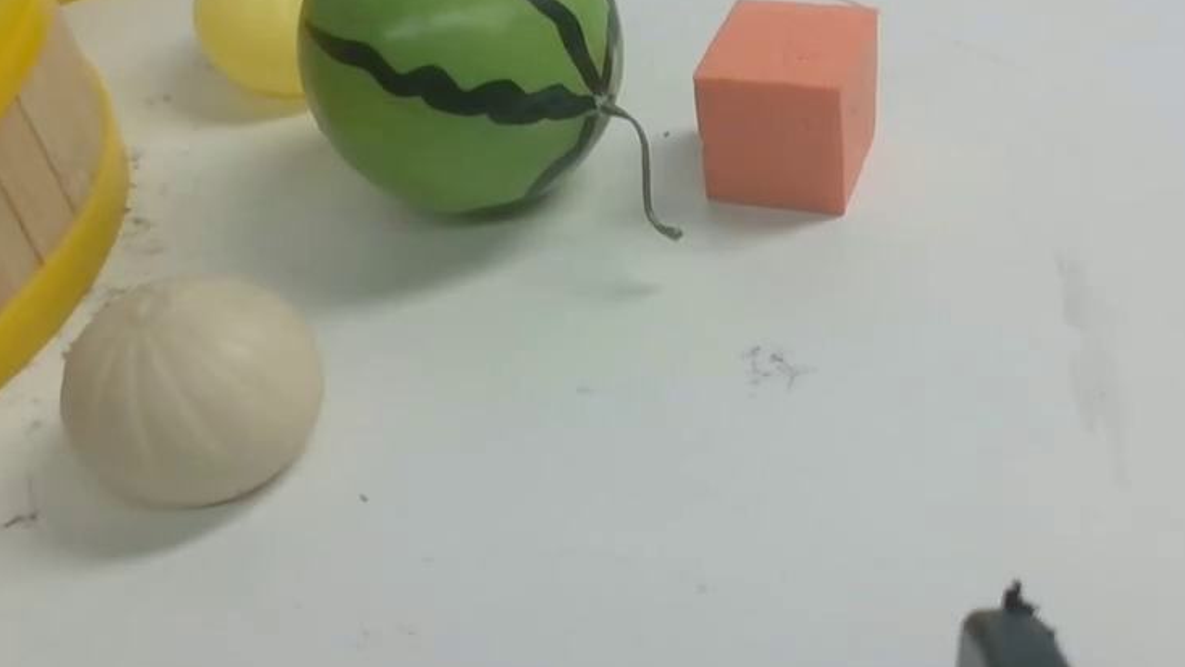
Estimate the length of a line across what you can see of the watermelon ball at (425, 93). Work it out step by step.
Actual size ≈ 7.2 cm
Endpoints: (319, 123), (621, 40)
Size in the image = √((621 − 319)² + (123 − 40)²) = 313 px
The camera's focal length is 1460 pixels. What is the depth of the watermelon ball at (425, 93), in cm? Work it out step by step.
Depth = focal length × actual size / size in the image = 1460 × 7.2 / 313 = 33.6 cm
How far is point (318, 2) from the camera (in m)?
0.33
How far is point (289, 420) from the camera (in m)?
0.30
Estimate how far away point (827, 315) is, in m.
0.33
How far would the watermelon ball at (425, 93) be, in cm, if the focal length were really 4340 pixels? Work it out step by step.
Depth = focal length × actual size / size in the image = 4340 × 7.2 / 313 = 99.8 cm
